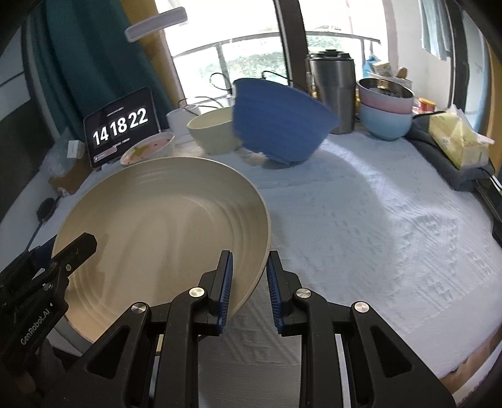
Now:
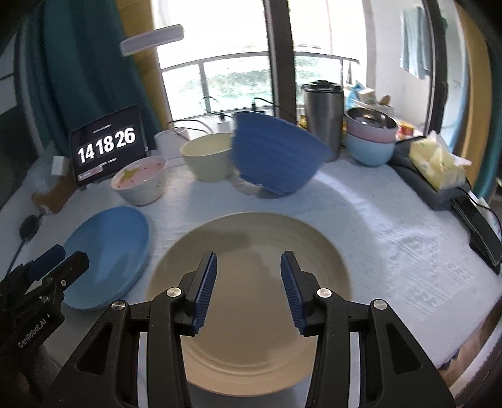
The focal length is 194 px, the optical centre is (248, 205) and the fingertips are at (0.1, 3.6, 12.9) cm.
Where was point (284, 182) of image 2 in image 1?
[288, 150]
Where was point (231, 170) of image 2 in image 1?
[236, 141]
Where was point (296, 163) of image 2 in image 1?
[300, 130]
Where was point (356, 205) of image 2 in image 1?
[368, 177]
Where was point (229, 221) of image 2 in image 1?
[230, 193]
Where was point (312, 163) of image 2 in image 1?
[319, 130]
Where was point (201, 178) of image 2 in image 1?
[209, 151]
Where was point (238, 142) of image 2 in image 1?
[237, 110]
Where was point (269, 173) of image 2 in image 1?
[271, 141]
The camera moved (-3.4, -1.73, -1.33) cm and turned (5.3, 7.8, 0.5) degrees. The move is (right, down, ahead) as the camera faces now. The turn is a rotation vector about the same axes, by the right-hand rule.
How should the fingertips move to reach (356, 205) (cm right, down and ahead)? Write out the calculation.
Same point in image 1: (368, 177)
Lens distortion: too large to triangulate
Depth by eye ~ 26.6 cm
Right of the camera ~ 16.7 cm
Down from the camera ~ 0.0 cm
Offset = (right, down, depth) - fingertips = (16.7, 0.0, 26.6) - (0.1, 3.6, 12.9) = (16.6, -3.6, 13.7) cm
If I closed now, would that point be between the fingertips? no
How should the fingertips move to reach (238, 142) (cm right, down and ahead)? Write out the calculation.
Same point in image 1: (237, 110)
Lens distortion: small
With the camera's turn undone = (237, 110) rotated by (-5.3, -7.8, -0.5) degrees = (210, 130)
Shift in x = 210 - 238 = -28 px
Pixels from centre = 210 - 248 = -38 px
Depth = (focal length * move right - pixels from centre * move ahead) / shift = (194 * (-3.4) - (-38) * (-1.33)) / (-28) = (-659.6 - 50.54) / (-28) = -710.14 / (-28) = 25.4 cm
Right of the camera ~ -1.4 cm
Down from the camera ~ -8.6 cm
Offset = (right, down, depth) - fingertips = (-1.4, -8.6, 25.4) - (0.1, 3.6, 12.9) = (-1.5, -12.2, 12.5) cm
If I closed now, would that point be between the fingertips? no
